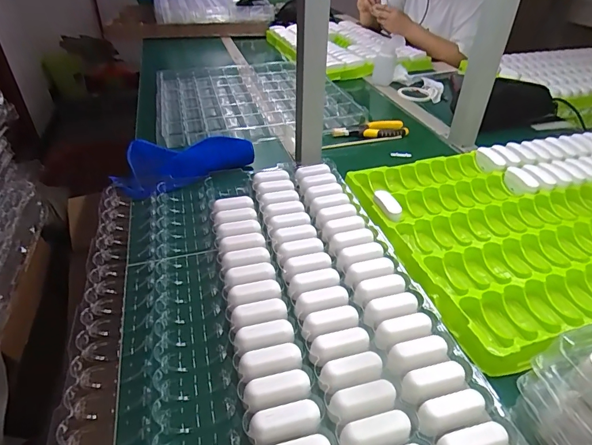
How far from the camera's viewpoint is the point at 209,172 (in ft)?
2.20

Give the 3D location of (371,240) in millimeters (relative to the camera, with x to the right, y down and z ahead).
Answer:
(105, 25, 538)

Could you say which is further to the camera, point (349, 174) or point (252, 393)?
point (349, 174)

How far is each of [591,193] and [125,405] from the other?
2.439 ft

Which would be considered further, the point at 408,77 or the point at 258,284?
the point at 408,77

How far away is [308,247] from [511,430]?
11.46 inches

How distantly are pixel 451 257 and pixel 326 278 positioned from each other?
181 millimetres

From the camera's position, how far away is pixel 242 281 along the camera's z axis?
1.554 feet

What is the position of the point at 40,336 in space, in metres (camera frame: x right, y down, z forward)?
(-0.685, 0.306, 1.042)

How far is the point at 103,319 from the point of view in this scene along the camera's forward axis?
1.456 feet

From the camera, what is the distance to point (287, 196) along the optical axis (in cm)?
62.0

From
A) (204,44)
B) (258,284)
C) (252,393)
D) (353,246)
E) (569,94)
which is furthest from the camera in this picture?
(204,44)

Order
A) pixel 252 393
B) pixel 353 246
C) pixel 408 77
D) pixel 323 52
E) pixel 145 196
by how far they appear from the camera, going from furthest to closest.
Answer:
pixel 408 77 → pixel 145 196 → pixel 323 52 → pixel 353 246 → pixel 252 393

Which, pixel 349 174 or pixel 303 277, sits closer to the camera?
pixel 303 277

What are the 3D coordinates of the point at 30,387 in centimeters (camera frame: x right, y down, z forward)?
(-67.3, 41.7, 98.8)

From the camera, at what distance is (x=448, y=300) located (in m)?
0.46

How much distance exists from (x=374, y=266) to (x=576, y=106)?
0.84m

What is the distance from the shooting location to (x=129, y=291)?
486 mm

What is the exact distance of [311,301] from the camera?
1.488 ft

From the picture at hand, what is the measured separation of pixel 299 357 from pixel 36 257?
1.10m

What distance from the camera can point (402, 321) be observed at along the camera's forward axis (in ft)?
1.41

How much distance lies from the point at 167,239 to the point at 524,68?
1.11m

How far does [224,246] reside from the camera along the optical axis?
0.52m
